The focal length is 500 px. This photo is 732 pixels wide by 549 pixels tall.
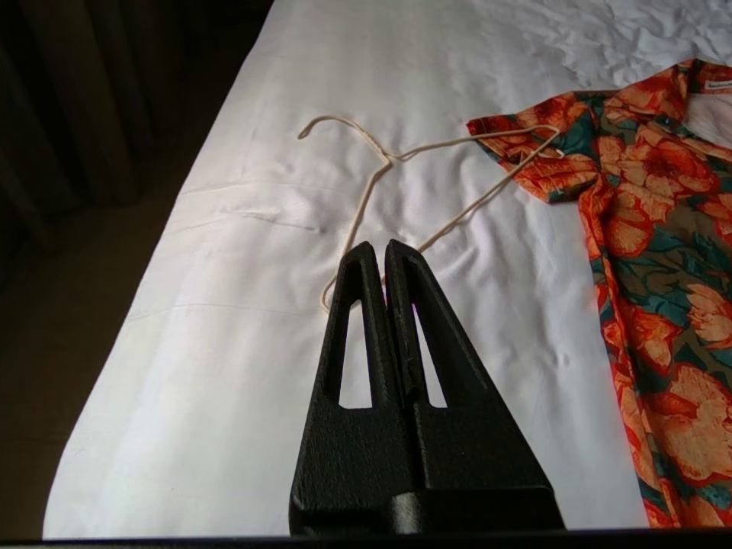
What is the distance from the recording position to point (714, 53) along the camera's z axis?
0.805 meters

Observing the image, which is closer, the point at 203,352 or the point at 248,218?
the point at 203,352

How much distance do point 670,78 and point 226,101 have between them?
0.580 m

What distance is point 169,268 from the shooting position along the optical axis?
0.398 metres

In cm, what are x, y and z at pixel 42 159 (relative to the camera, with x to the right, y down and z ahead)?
(-68.3, -24.1, 99.7)

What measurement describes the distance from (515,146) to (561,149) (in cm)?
6.6

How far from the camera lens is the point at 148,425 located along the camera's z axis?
0.307 metres

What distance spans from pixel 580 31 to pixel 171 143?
1066 mm

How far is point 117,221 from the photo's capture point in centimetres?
110.8

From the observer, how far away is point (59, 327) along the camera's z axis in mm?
886

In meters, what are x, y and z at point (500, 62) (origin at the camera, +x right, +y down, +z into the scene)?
(0.193, -0.308, 0.737)

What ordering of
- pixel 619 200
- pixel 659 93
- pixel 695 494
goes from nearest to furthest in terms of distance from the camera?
1. pixel 695 494
2. pixel 619 200
3. pixel 659 93

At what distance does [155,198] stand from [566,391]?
108.5 centimetres

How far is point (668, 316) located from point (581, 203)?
14.4 centimetres

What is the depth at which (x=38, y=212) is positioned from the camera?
0.949m

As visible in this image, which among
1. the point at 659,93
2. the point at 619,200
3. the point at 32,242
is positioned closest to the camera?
the point at 619,200

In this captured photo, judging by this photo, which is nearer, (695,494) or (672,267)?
(695,494)

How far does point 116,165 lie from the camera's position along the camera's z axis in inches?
44.33

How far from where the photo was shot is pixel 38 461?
732 millimetres

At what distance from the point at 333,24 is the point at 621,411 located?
66.6 cm

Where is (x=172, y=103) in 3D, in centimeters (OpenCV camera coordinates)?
(-57.3, -50.4, 142.7)

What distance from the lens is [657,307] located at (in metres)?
0.447

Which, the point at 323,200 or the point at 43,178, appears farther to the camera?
the point at 43,178
